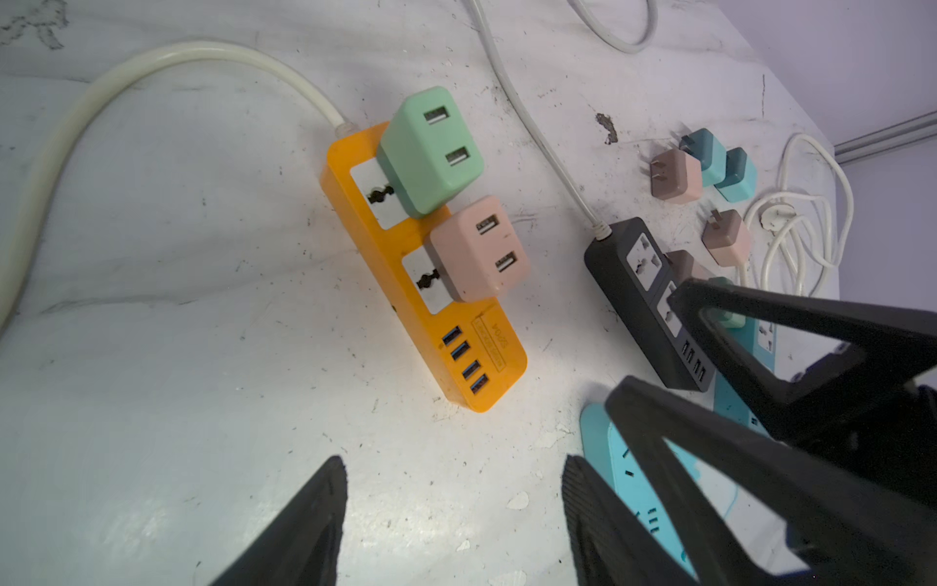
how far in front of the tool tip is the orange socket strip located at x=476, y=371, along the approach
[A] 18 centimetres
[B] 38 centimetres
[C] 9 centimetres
[C] 9 centimetres
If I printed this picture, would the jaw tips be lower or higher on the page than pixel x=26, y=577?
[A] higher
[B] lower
[A] higher
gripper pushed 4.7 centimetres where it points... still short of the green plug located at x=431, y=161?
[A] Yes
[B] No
[A] Yes
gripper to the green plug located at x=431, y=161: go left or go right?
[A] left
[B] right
[A] left
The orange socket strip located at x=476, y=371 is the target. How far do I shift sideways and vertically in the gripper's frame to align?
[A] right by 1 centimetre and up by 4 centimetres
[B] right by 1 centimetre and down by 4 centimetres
[B] right by 1 centimetre and down by 4 centimetres
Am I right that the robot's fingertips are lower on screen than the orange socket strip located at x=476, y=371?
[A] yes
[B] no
[A] yes
